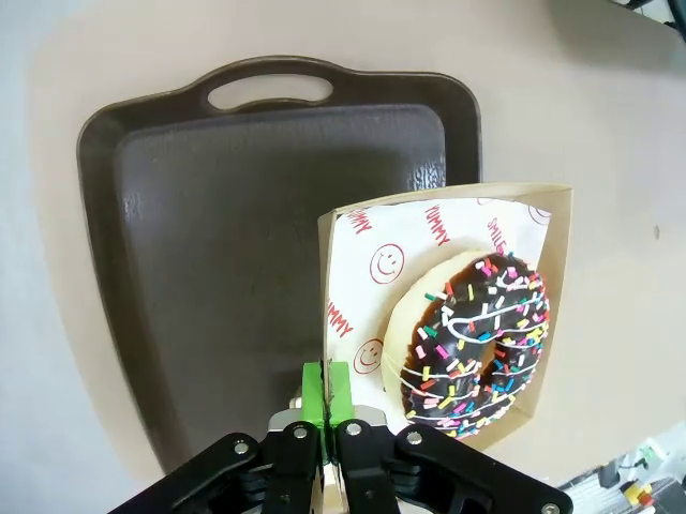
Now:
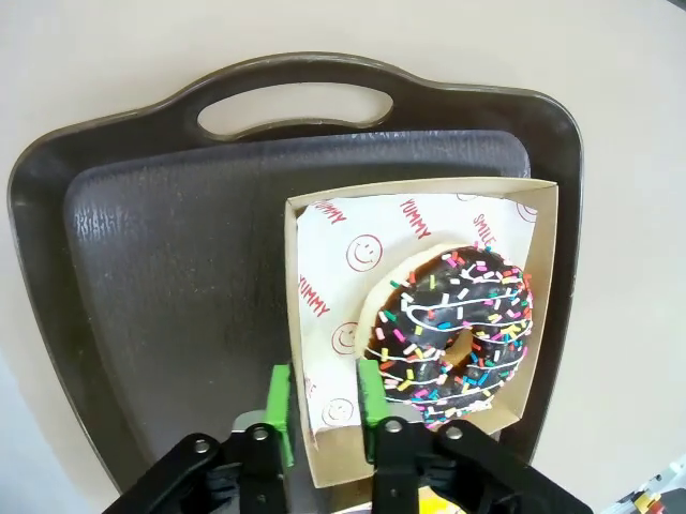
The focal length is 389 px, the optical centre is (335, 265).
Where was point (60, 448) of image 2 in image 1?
[85, 353]
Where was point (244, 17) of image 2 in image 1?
[239, 33]
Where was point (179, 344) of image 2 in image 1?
[188, 254]
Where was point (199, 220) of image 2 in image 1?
[207, 165]
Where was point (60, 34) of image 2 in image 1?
[114, 41]
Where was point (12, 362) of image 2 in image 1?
[57, 277]
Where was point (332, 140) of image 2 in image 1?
[296, 112]
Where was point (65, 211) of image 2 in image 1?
[115, 159]
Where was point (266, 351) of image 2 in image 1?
[249, 260]
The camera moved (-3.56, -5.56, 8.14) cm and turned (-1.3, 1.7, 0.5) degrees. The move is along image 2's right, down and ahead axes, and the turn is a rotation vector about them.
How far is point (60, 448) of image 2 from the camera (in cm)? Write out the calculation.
In image 1: (85, 353)
Lens distortion: too large to triangulate
Estimated depth ≈ 20.5 cm
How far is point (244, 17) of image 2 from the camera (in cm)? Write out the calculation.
In image 1: (239, 33)
Lens distortion: too large to triangulate
Estimated depth ≈ 15.6 cm
